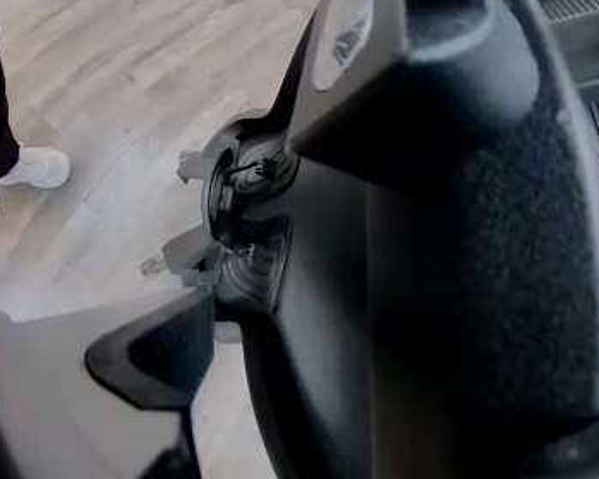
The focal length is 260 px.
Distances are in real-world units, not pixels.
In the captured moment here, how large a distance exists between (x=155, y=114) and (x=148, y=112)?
0.024m

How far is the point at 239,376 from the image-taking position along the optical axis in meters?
0.976

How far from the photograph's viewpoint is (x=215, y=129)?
918 millimetres

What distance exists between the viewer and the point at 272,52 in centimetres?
102.0

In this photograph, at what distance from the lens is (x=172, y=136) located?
0.839 meters

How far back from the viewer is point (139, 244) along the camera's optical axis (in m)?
0.815

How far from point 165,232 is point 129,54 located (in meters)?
0.651

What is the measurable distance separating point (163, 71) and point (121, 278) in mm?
725

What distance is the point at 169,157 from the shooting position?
840 millimetres

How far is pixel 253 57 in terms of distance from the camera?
38.24 inches

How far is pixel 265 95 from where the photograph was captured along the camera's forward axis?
1017 millimetres

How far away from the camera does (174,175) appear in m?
0.856

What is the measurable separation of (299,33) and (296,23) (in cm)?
6.9

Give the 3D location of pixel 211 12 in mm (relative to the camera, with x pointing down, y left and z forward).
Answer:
(-941, 435, 846)

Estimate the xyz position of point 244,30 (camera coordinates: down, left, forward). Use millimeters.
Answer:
(-921, 295, 935)

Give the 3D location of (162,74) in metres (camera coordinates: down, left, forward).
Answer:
(-0.563, 0.532, 0.789)

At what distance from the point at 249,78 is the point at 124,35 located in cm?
53.1

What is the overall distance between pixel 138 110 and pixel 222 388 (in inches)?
39.71
